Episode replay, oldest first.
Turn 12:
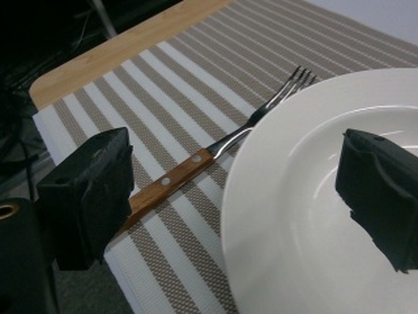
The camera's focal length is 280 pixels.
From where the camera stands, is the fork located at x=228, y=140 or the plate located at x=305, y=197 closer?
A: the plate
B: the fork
A
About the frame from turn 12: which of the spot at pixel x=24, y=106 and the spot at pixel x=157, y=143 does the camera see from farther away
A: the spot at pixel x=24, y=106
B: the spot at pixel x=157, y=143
A
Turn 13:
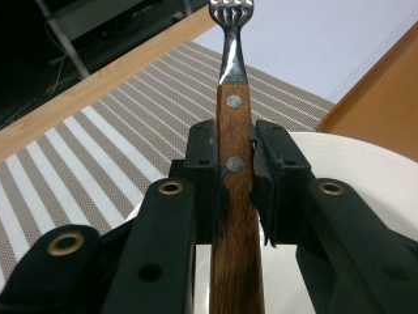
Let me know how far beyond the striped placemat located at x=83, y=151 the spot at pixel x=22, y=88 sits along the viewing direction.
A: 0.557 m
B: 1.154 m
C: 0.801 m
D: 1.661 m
B
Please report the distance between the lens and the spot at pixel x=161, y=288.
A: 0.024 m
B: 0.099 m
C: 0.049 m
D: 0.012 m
C
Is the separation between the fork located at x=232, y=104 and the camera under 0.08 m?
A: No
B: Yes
A
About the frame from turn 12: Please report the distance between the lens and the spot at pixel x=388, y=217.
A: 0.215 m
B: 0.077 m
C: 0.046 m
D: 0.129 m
B
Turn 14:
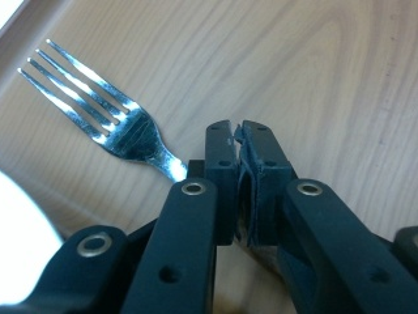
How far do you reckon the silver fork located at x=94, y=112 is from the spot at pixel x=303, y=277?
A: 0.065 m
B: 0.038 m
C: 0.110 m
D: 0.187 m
C
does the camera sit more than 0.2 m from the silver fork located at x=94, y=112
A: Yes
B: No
B
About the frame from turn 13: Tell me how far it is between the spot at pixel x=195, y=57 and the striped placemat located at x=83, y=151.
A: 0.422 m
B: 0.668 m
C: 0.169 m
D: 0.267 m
C
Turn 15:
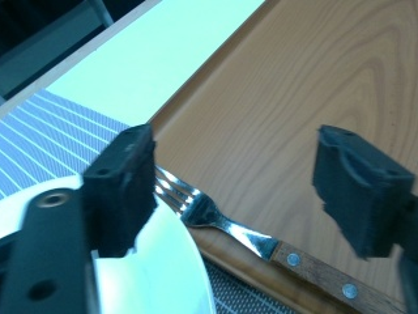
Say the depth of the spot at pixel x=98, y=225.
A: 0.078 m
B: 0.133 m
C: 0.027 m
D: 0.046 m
A
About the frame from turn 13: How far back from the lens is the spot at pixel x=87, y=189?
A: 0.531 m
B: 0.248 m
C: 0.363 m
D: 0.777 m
B
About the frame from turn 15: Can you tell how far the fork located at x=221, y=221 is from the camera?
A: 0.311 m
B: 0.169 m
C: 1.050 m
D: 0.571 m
B
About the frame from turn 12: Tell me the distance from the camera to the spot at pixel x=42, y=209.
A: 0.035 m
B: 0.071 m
B
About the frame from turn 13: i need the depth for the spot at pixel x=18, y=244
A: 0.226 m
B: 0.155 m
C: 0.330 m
A
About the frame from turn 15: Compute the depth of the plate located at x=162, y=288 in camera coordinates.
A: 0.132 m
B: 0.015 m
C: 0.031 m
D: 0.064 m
A
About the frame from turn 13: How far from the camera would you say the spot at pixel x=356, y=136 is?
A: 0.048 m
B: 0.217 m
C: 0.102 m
B
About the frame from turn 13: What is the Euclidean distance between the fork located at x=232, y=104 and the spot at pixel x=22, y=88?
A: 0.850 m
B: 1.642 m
B
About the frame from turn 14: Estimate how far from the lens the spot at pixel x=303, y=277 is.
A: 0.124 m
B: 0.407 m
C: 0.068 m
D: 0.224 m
C
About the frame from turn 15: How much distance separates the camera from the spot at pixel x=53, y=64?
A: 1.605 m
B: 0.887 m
A
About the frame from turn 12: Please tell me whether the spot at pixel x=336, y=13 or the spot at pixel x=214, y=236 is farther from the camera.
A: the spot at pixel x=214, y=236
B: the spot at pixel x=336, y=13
B
